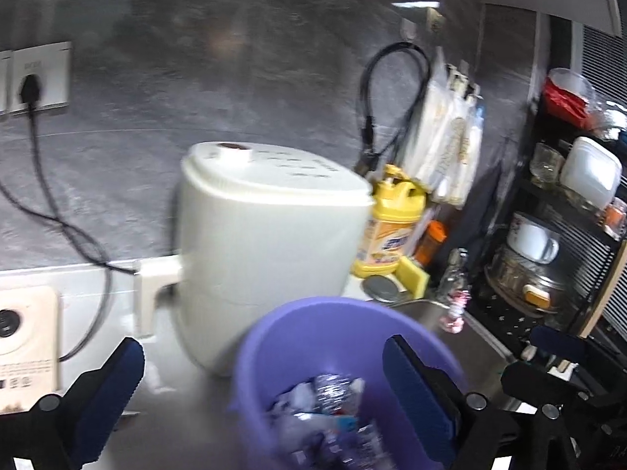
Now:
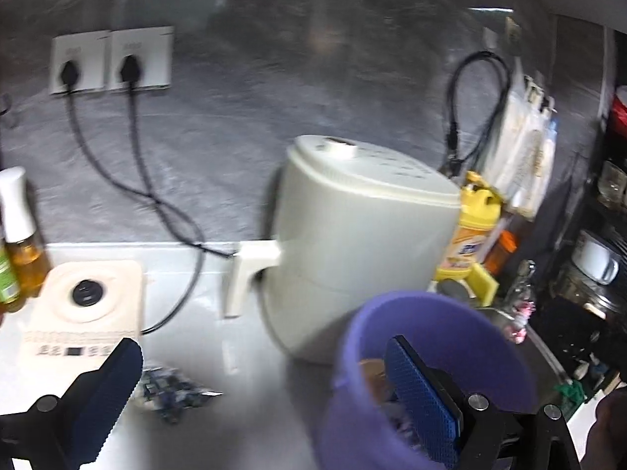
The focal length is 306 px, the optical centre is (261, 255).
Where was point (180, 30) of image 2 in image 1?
[78, 44]
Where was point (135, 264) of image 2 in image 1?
[49, 289]
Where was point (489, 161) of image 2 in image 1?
[409, 153]
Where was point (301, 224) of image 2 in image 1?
[196, 237]
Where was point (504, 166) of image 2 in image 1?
[425, 157]
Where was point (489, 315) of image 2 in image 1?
[419, 308]
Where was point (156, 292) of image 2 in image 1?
[71, 317]
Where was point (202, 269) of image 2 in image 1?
[112, 290]
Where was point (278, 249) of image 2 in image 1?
[178, 264]
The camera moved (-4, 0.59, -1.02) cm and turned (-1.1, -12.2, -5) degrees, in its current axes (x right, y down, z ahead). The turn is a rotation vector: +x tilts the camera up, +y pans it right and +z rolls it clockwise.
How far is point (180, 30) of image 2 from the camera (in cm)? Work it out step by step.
In image 1: (78, 44)
Lens distortion: too large to triangulate
Estimated depth ≈ 31.3 cm
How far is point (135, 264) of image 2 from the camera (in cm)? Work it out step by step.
In image 1: (49, 289)
Lens distortion: too large to triangulate
Estimated depth ≈ 47.1 cm
